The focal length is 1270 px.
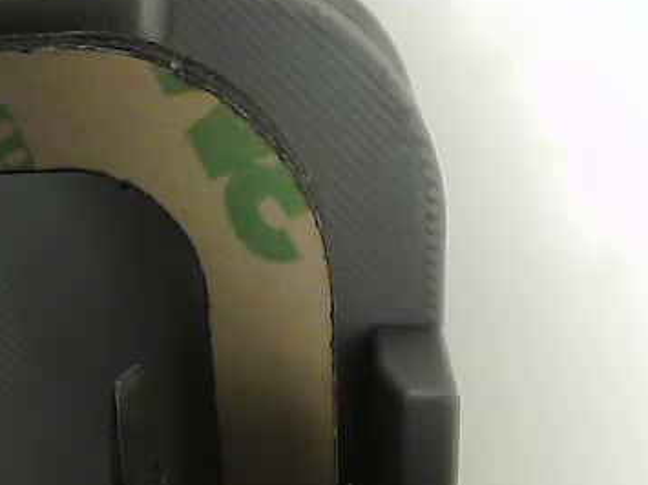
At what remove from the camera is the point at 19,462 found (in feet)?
0.53

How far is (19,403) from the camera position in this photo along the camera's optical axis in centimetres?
15.8

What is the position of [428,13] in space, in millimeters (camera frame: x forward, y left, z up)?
(192, -16, 36)

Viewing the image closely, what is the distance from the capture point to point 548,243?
0.20m

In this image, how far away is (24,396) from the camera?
0.16m

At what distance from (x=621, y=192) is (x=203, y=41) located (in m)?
0.09

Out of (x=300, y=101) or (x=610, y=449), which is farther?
(x=610, y=449)

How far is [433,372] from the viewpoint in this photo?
0.14 metres

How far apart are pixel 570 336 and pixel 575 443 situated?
2.0cm

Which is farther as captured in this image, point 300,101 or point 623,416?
point 623,416

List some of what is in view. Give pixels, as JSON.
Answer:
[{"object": "tan strip", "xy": [271, 354]}]

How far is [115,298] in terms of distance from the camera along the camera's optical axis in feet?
0.50

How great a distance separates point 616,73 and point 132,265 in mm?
87

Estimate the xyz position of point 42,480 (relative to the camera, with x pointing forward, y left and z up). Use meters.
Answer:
(0.161, 0.037, -0.031)

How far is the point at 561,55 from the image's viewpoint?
7.63 inches

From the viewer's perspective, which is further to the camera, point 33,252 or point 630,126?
point 630,126

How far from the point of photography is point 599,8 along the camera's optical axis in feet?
0.63
